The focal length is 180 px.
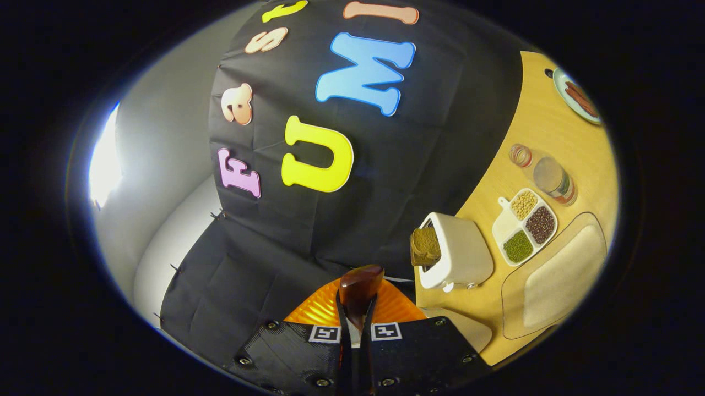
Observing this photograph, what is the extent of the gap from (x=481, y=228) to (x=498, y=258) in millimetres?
137

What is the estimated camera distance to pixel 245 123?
2.132 ft

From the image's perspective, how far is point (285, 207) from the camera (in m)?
0.85

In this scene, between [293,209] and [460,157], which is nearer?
[460,157]

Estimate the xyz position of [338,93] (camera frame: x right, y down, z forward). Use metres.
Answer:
(-0.057, -0.417, 0.505)

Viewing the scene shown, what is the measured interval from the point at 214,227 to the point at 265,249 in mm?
538

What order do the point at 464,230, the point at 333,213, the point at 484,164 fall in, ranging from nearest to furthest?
1. the point at 464,230
2. the point at 484,164
3. the point at 333,213

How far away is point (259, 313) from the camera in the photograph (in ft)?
2.35

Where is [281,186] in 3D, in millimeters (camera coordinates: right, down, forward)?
(-346, -79, 784)

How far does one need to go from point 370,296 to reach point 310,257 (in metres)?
0.95

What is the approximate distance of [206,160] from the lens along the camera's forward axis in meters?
1.72

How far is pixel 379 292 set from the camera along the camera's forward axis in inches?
4.25

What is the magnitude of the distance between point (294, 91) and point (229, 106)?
0.42 meters

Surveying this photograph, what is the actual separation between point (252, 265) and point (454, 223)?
1.15 meters

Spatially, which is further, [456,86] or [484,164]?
[484,164]

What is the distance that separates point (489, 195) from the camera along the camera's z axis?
0.44 metres

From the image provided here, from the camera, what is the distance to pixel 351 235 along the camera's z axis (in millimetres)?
844

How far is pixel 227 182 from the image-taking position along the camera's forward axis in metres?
0.86

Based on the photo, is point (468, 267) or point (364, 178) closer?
point (468, 267)

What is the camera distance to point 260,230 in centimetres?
96.8

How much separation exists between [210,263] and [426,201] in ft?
4.33

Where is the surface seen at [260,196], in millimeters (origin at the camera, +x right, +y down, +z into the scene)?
(-498, -26, 847)

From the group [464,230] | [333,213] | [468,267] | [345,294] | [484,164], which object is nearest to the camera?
[345,294]
